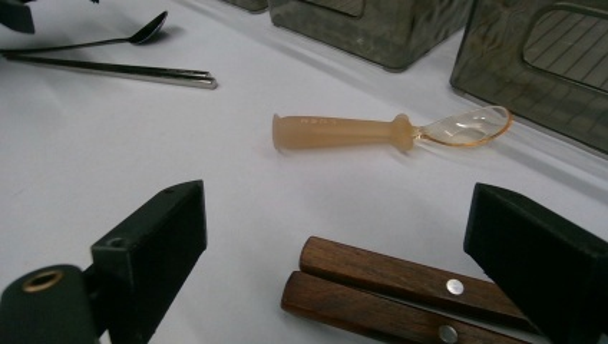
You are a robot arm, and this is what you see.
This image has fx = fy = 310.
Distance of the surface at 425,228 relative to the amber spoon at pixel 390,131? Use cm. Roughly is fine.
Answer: About 6 centimeters
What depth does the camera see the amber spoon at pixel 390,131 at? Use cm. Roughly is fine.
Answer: About 18 centimeters
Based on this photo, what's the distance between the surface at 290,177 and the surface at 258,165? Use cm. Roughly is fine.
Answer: About 2 centimeters
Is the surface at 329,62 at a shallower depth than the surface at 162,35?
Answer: Yes
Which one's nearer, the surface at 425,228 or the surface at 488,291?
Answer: The surface at 488,291
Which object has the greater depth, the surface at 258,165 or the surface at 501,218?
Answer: The surface at 258,165
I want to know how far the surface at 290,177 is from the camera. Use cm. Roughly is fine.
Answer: About 17 centimeters
